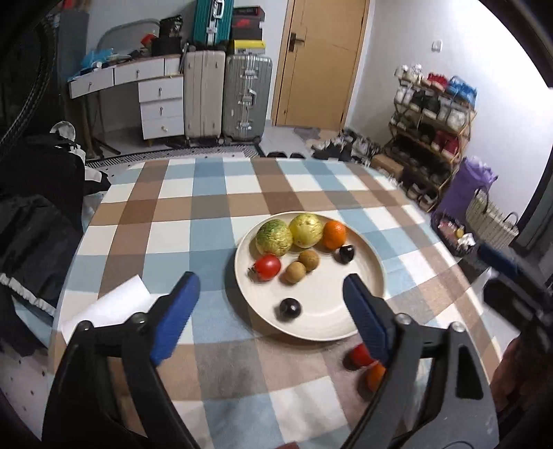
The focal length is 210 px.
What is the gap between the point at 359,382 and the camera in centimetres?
16.0

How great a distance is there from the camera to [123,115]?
1501mm

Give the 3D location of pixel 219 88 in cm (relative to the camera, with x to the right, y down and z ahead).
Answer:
(-36.3, -92.4, 130.2)

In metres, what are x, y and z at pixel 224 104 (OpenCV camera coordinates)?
(-0.345, -0.842, 1.417)

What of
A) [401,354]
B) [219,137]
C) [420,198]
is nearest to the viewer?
[401,354]

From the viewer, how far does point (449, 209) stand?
1.02 m

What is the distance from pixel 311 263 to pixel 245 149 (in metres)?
1.46

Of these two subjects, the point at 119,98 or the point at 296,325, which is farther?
the point at 119,98

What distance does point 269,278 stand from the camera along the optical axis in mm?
240

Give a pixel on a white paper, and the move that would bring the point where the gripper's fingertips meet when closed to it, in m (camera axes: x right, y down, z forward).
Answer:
(114, 304), offset (-0.153, 0.051, 0.023)

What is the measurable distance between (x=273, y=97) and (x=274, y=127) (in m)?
0.33

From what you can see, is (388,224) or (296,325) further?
(388,224)

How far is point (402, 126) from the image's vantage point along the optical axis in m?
1.30

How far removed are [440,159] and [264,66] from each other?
58.17 inches

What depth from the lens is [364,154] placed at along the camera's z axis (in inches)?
69.32

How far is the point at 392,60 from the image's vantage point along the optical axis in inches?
55.09

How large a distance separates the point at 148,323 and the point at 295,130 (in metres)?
2.30

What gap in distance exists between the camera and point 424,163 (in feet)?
4.12
